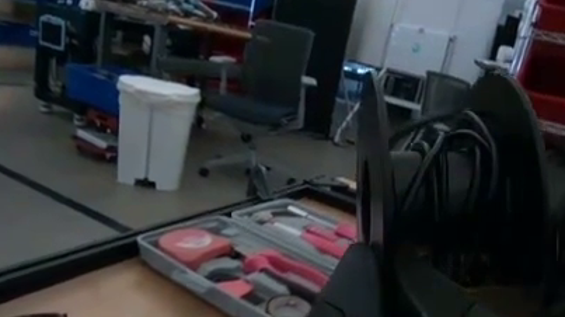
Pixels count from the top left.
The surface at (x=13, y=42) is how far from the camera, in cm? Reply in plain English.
The estimated depth of the surface at (x=13, y=42) from the camera is 494.3 cm.
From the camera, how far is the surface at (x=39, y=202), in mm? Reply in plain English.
From the viewpoint of this photo, the surface at (x=39, y=202) is 2361 mm away.
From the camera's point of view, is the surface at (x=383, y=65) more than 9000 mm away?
no
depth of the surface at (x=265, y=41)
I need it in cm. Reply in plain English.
From where the picture was taken, the surface at (x=265, y=41) is about 344.3 cm away.
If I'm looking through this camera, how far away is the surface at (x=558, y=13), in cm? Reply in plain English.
The camera sees the surface at (x=558, y=13) at a depth of 156.5 cm.
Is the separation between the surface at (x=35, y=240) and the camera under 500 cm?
yes
